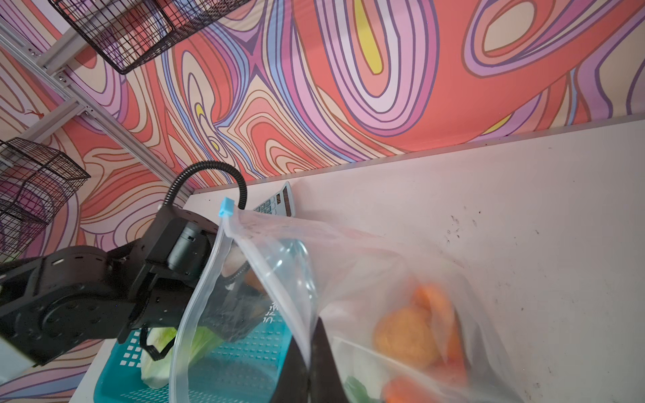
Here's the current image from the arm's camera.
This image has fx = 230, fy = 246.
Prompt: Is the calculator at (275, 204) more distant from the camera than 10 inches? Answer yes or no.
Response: Yes

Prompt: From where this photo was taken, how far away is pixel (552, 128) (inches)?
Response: 16.7 inches.

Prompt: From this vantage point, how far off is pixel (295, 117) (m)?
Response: 0.543 meters, roughly.

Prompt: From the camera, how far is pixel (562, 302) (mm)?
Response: I'd say 276 millimeters.

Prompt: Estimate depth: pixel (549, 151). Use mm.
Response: It's about 385 millimeters away.

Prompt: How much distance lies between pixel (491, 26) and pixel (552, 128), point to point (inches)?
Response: Somewhere around 9.1 inches.

